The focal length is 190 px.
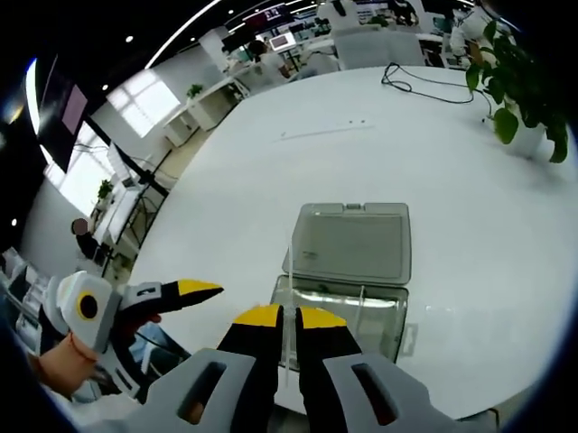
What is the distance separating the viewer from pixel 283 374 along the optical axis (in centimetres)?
19.7

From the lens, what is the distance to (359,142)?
372mm

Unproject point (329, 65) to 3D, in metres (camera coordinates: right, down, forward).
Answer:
(0.458, -1.794, 1.632)

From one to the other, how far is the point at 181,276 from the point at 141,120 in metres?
5.17

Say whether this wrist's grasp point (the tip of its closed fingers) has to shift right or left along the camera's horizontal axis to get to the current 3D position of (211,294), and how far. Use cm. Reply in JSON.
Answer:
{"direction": "left", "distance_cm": 8.4}

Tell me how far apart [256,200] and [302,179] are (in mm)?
107

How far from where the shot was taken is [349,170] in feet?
1.12

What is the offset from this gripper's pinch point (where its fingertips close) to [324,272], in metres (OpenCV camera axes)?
(0.040, 0.004, 0.105)

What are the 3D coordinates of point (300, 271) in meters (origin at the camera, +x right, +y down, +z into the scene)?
(0.014, 0.066, 0.242)

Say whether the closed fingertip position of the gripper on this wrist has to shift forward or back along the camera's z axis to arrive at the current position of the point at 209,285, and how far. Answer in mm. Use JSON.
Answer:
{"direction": "forward", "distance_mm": 50}

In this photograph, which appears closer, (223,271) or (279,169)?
(223,271)

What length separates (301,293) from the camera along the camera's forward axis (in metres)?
0.26

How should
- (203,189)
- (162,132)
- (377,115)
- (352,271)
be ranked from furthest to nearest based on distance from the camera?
(162,132)
(203,189)
(377,115)
(352,271)

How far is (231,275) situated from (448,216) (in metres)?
0.38

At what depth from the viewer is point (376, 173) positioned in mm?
313

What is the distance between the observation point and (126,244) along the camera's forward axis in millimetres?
1836

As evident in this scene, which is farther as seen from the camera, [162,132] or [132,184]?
[162,132]

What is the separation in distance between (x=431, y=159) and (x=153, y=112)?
560.3 centimetres

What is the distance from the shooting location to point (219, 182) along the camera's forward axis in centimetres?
51.5

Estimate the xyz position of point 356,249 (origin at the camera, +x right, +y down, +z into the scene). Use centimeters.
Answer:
(8.7, 3.7, 23.5)

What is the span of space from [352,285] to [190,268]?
1.134 ft

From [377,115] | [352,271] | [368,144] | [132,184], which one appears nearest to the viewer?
[352,271]

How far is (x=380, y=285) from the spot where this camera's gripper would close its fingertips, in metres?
0.11

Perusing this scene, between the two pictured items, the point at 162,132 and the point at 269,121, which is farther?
the point at 162,132

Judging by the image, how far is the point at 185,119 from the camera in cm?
363.5

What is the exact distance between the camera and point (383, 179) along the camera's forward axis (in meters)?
0.30

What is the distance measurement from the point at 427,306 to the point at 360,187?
0.721ft
